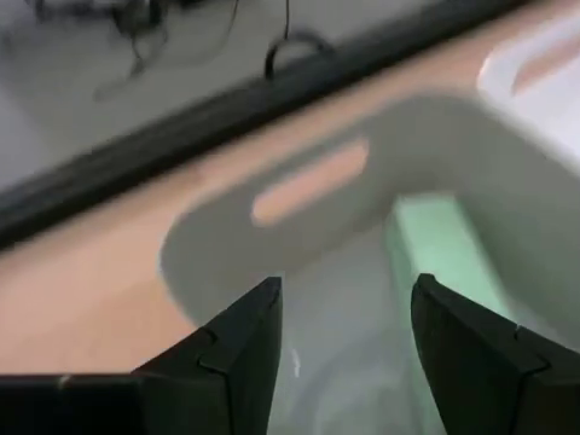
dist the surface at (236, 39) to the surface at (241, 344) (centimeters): 190.0
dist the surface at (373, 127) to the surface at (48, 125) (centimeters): 179.1
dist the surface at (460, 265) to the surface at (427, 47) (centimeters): 20.2
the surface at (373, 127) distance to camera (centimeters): 15.9
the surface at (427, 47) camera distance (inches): 11.4
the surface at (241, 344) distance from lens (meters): 0.068
